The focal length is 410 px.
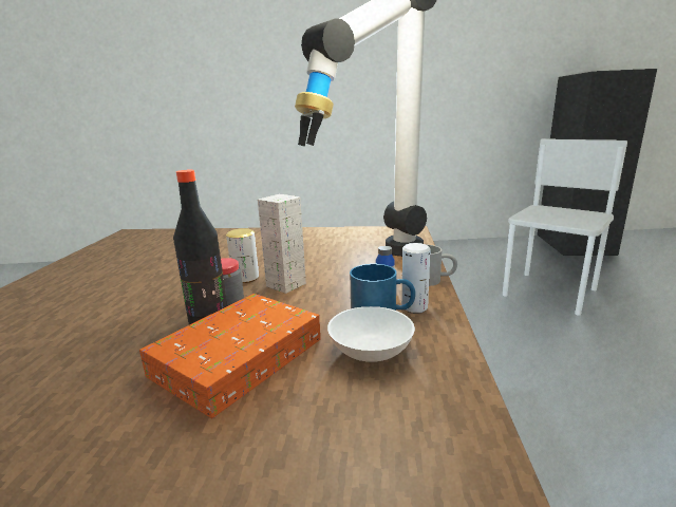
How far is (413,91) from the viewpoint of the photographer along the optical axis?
3.292 feet

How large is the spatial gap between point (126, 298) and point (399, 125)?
2.569ft

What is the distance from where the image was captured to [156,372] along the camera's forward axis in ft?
2.02

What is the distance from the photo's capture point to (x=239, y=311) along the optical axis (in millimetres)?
740

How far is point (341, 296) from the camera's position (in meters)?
0.90

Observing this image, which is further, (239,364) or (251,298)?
(251,298)

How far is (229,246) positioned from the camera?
96.4 cm

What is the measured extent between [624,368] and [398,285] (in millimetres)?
1350

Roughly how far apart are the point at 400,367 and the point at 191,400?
317mm

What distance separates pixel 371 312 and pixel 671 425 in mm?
1341

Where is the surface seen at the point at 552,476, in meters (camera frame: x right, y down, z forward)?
(0.642, 0.667, 1.213)

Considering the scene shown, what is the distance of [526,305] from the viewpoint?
223.6 centimetres

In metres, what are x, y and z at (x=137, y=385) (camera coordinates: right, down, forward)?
(-0.310, 0.204, 0.630)

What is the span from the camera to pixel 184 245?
0.70 m

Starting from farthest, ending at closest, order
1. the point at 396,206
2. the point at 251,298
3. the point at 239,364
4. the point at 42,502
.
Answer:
the point at 396,206 > the point at 251,298 > the point at 239,364 > the point at 42,502

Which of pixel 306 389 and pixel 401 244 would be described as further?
pixel 401 244

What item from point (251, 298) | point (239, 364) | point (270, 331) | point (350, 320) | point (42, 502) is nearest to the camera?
point (42, 502)

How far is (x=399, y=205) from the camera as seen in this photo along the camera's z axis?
1.10m

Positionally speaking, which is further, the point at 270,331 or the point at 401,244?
the point at 401,244

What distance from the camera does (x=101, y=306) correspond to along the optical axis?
0.90m

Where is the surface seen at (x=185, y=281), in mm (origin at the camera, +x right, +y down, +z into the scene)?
(-275, 50, 731)

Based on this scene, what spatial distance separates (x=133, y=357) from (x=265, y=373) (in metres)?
0.25

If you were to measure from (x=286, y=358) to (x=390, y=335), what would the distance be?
18.8 centimetres
